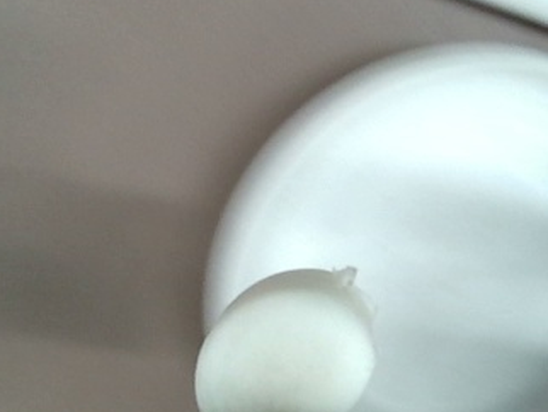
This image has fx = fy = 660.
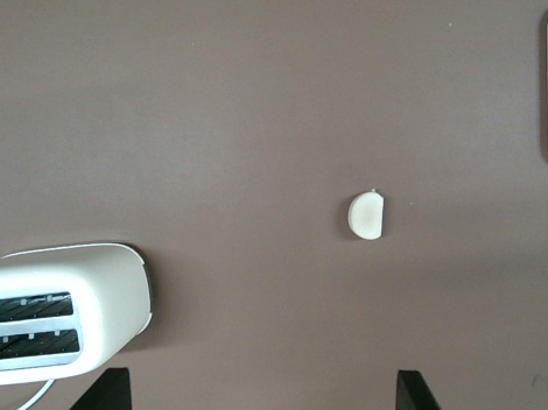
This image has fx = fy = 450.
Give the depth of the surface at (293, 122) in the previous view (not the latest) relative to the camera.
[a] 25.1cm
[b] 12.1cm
[a]
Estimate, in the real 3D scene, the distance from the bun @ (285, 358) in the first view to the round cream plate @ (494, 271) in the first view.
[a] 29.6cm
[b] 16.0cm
[b]
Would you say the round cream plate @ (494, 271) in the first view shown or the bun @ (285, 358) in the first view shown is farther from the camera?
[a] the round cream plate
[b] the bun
[a]
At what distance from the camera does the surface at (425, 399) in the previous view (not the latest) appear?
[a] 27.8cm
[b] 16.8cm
[a]
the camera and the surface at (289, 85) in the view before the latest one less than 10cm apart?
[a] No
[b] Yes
[a]
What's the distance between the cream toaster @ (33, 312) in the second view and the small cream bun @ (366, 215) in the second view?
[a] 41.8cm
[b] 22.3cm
[a]
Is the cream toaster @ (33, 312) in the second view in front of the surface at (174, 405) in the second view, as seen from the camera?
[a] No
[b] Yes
[b]
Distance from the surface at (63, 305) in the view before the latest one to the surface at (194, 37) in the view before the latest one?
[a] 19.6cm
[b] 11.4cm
[b]
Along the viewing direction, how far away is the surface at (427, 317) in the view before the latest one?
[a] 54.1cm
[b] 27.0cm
[b]
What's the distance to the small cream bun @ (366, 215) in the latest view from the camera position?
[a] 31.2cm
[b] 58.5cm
[b]
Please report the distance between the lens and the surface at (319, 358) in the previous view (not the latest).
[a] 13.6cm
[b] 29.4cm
[a]
